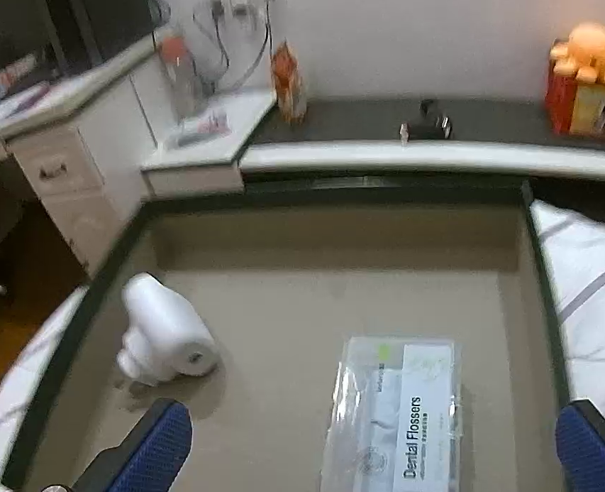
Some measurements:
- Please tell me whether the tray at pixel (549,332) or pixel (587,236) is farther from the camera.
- I think pixel (587,236).
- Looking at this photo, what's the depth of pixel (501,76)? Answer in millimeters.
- I'd estimate 1078 mm.
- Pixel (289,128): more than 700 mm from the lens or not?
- yes
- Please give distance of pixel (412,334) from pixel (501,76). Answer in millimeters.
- approx 1099 mm
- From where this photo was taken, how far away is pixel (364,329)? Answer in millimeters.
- Looks like 260 mm.
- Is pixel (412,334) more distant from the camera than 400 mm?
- no
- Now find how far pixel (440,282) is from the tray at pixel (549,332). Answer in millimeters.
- That's roughly 98 mm.
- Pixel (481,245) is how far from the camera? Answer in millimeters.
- 275 mm or so.
